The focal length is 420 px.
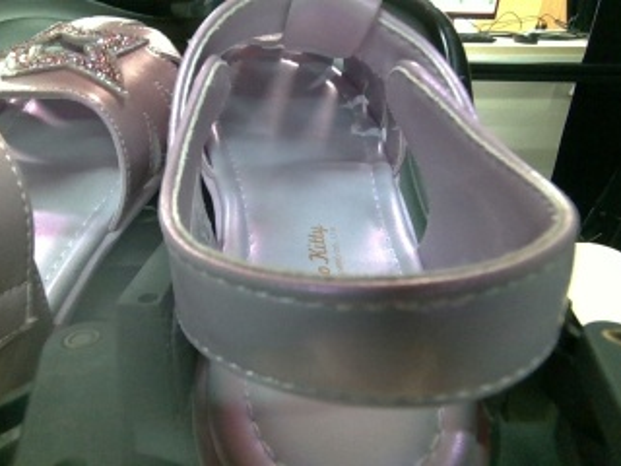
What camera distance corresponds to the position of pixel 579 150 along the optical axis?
3.645ft

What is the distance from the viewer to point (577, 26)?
1.597 metres

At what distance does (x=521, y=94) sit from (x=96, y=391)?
129.7 cm

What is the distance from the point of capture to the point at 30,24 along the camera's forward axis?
20.6cm

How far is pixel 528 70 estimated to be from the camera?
3.221 ft

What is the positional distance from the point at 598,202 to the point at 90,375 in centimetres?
138.5

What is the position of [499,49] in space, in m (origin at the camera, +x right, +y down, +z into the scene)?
(0.484, -0.472, 1.107)

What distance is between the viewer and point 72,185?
137 millimetres

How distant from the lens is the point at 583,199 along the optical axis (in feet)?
3.888

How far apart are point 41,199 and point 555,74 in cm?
112.0

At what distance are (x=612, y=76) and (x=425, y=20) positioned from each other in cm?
99.0

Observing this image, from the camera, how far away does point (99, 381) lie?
5.6 cm

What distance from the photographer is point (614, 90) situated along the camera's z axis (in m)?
1.001

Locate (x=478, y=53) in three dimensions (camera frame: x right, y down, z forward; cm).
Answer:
(41.7, -44.9, 107.4)

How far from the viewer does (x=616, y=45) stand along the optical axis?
36.76 inches

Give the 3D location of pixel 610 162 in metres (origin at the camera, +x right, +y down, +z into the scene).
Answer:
(0.757, -0.180, 1.108)
